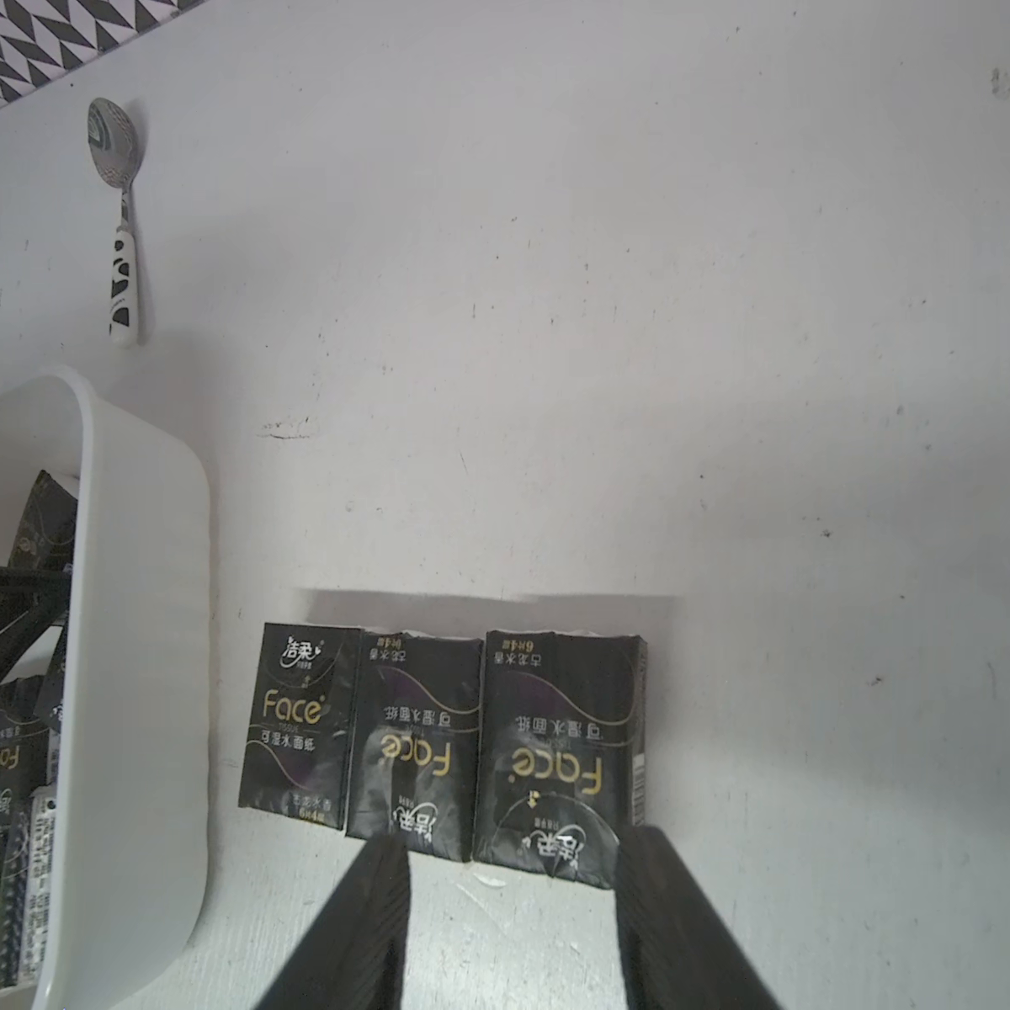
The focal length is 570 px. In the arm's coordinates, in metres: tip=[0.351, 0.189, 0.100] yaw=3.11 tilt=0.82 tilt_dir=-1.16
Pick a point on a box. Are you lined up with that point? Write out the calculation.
Box: at (566, 685)
Going straight down, the gripper lands at: (577, 788)
Gap right in the image ≈ -0.002 m
Gap up in the image ≈ 0.024 m
Image right, in the arm's axes = (cos(yaw), sin(yaw)) = (cos(3.11), sin(3.11)) = (-1.000, 0.032)
Image up, in the arm's axes = (-sin(yaw), cos(yaw)) = (-0.032, -1.000)
Move = gap right × image right + gap up × image up = -0.002 × (-1.000, 0.032) + 0.024 × (-0.032, -1.000) = (0.001, -0.024) m
Goal = tip + move = (0.351, 0.189) + (0.001, -0.024) = (0.352, 0.165) m
Distance to move = √(0.001² + (-0.024)²) = 0.024 m
Lined up (within 0.02 m)? 0.024 ≥ 0.02, so no
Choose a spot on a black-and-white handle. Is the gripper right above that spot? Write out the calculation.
Black-and-white handle: at (123, 279)
Going straight down, the gripper lands at: (577, 788)
Gap right in the image ≈ -0.253 m
Gap up in the image ≈ 0.229 m
Image right, in the arm's axes = (cos(yaw), sin(yaw)) = (cos(3.11), sin(3.11)) = (-1.000, 0.032)
Image up, in the arm's axes = (-sin(yaw), cos(yaw)) = (-0.032, -1.000)
Move = gap right × image right + gap up × image up = -0.253 × (-1.000, 0.032) + 0.229 × (-0.032, -1.000) = (0.246, -0.237) m
Goal = tip + move = (0.351, 0.189) + (0.246, -0.237) = (0.597, -0.048) m
Distance to move = √(0.246² + (-0.237)²) = 0.342 m
Lined up (within 0.02 m)? 0.342 ≥ 0.02, so no
